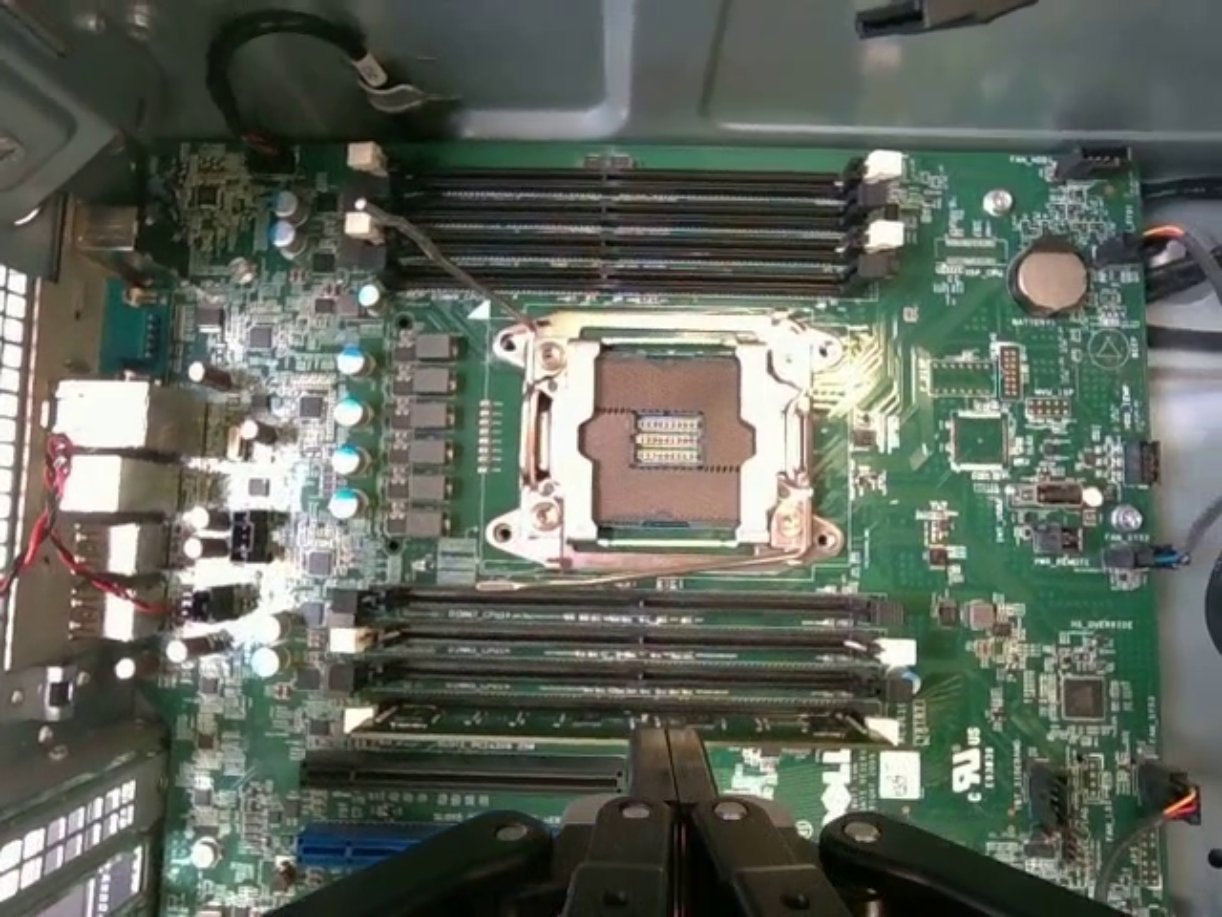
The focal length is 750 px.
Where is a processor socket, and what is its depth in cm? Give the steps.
Position in the image: (669, 449)
Edge pixels: (522, 443), (810, 443)
Apparent span = 810 - 522 = 288 px
Real span: about 8.4 cm
Distance from the camera = focal length * real span / apparent span = 750 * 8.4 / 288 = 21.9 cm
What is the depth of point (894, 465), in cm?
22.3
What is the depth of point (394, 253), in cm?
21.6
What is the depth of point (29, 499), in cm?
19.0
